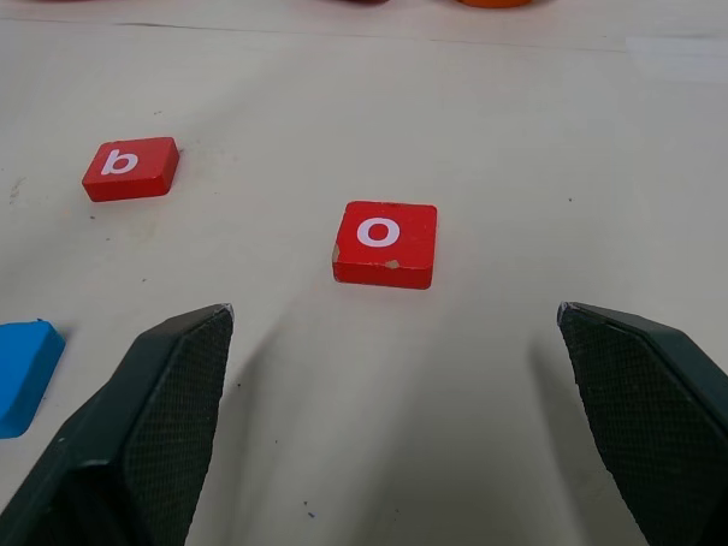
Give me the depth of the spot at pixel [35, 199]. Round it.
Answer: 18 cm
Which one's further back, the spot at pixel [148, 273] or the spot at pixel [203, 178]?
Answer: The spot at pixel [203, 178]
Next, the distance between the spot at pixel [591, 45] and the spot at pixel [148, 273]. Round it.
Answer: 24 cm
How far is the spot at pixel [117, 315] away from the spot at pixel [599, 466]? Round it.
Answer: 13 cm
